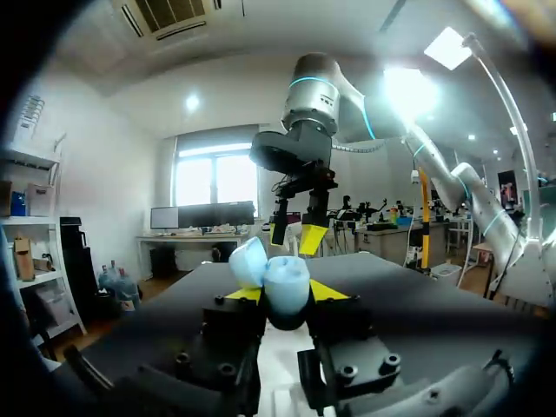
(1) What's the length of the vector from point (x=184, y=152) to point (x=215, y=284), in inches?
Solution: approx. 125.2 inches
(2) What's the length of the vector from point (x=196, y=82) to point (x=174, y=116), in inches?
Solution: approx. 33.0 inches
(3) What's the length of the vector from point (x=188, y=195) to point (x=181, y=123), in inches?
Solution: approx. 48.9 inches
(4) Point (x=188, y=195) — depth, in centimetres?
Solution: approx. 285.6 centimetres
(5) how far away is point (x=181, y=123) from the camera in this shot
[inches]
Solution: approx. 93.2 inches
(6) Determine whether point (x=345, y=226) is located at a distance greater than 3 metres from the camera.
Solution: nope
